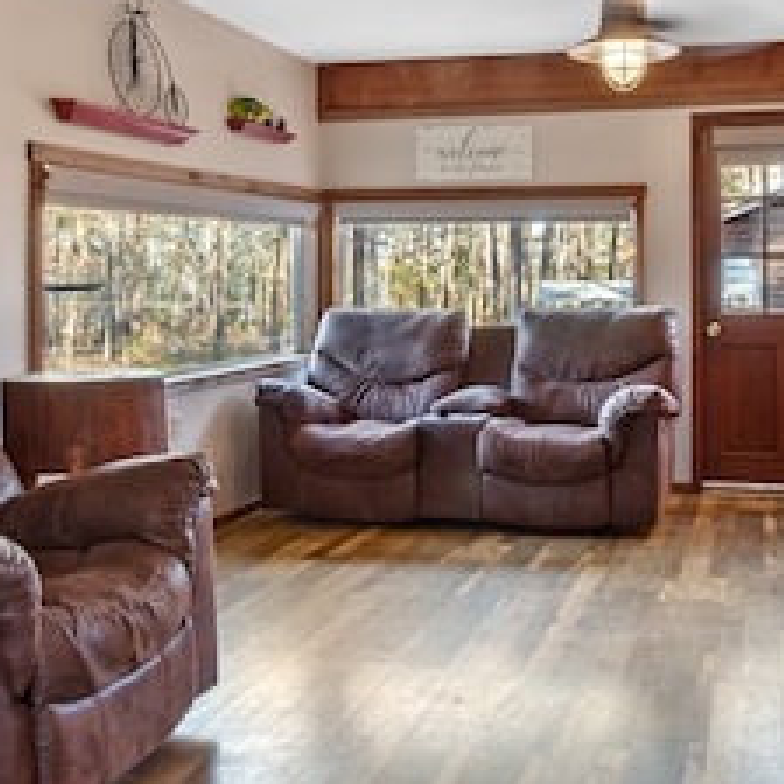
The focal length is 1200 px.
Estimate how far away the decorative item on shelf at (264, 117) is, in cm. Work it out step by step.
Edges: (225, 116), (295, 135)
True span: about 35.6 cm
Span in pixels = sqrt((295 - 225)^2 + (135 - 116)^2) = 73 px
Distance = focal length * true span / span in pixels = 1200 * 35.6 / 73 = 585.2 cm
